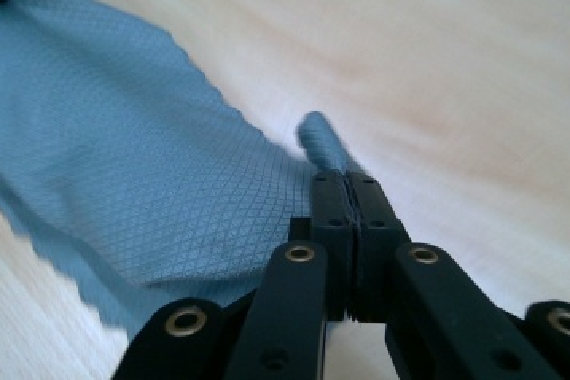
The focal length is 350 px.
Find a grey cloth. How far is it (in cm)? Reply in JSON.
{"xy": [150, 193], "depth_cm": 10.2}
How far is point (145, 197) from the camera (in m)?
0.101
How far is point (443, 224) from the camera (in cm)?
14.6
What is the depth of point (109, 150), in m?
0.114
